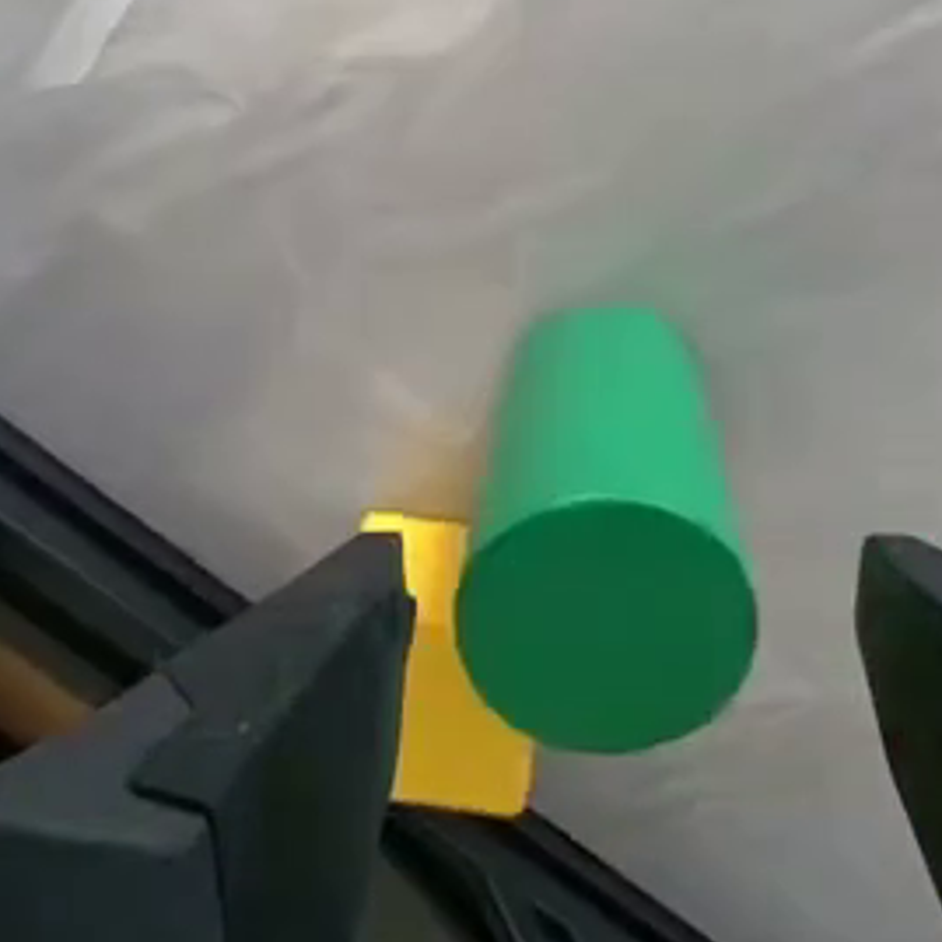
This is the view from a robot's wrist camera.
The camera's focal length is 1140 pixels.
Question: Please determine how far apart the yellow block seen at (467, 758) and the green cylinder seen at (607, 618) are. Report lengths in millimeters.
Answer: Close to 56mm.

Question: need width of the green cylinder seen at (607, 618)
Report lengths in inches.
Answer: 1in or so.

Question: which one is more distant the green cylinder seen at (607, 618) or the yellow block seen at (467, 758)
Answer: It would be the yellow block.

